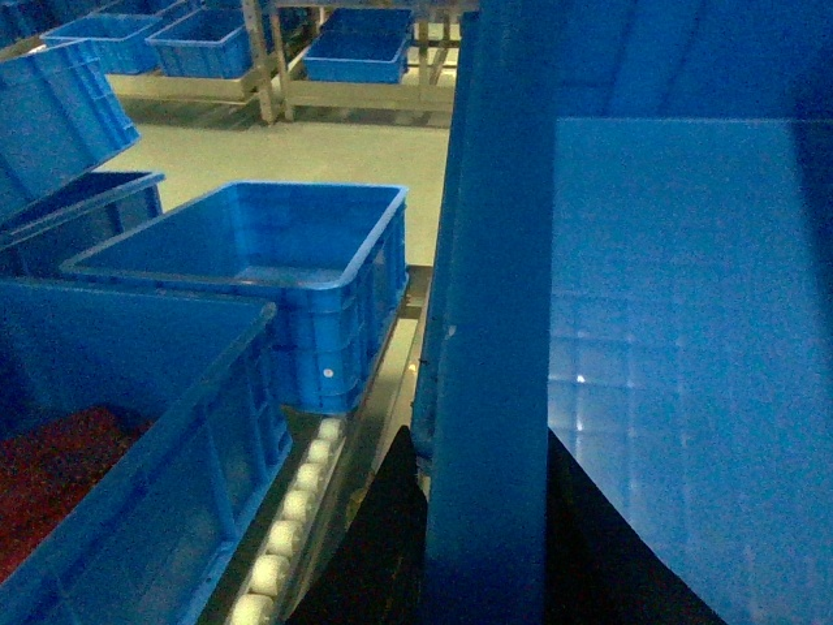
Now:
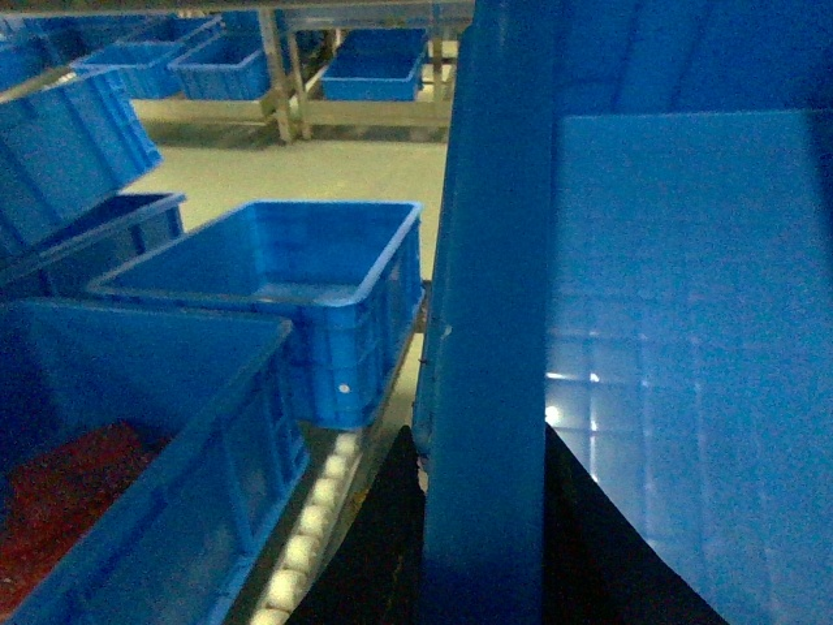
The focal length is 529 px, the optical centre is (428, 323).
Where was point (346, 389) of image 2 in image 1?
[330, 374]
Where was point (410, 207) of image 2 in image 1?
[396, 191]
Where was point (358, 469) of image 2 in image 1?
[342, 454]
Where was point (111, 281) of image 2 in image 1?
[86, 261]
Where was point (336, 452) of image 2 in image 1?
[320, 437]
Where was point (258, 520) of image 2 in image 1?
[240, 505]
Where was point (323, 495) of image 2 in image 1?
[307, 480]
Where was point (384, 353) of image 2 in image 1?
[369, 338]
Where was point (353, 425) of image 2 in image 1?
[337, 410]
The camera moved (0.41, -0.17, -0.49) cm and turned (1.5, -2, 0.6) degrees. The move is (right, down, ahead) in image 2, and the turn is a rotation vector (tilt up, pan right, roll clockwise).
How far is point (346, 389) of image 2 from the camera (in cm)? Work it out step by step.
In image 1: (330, 374)
Lens distortion: small
Corrected for the turn = (330, 374) rotated by (-1.5, 2, -0.6) degrees = (349, 389)
Parallax in x = 349 - 346 = 3 px, too small to triangulate
Depth by eye ≈ 58.0 cm
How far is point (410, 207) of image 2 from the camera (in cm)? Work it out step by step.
In image 1: (396, 191)
Lens distortion: small
Corrected for the turn = (396, 191) rotated by (-1.5, 2, -0.6) degrees = (413, 206)
Parallax in x = 413 - 410 = 3 px, too small to triangulate
Depth by eye ≈ 89.6 cm
